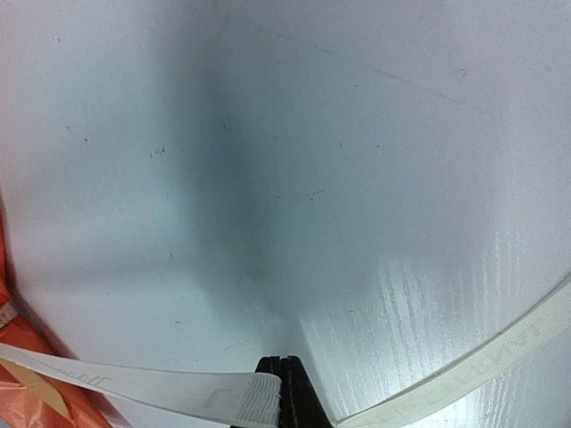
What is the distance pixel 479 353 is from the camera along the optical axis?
9.5 centimetres

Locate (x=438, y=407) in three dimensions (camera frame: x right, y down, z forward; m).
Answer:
(0.074, 0.090, 0.111)

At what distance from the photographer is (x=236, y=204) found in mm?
100

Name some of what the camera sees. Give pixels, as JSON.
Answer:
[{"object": "ribbon", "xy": [177, 385]}]

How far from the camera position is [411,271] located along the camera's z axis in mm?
91

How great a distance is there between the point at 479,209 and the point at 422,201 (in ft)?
0.06

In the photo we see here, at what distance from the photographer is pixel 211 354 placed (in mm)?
134

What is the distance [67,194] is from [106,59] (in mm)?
69

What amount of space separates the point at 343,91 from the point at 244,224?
0.05 metres

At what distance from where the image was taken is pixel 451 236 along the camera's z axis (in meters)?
0.08

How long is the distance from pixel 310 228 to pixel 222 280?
0.04 m

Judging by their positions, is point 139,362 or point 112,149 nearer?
point 112,149

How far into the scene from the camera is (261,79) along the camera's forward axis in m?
0.08

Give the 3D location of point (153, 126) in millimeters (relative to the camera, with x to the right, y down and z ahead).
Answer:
(-43, -31, 98)

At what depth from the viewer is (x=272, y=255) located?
0.10 metres

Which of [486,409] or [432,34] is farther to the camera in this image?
[486,409]

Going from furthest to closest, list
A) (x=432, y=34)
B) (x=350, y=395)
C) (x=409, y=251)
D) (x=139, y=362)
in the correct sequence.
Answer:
1. (x=139, y=362)
2. (x=350, y=395)
3. (x=409, y=251)
4. (x=432, y=34)

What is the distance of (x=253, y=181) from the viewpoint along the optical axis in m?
0.10
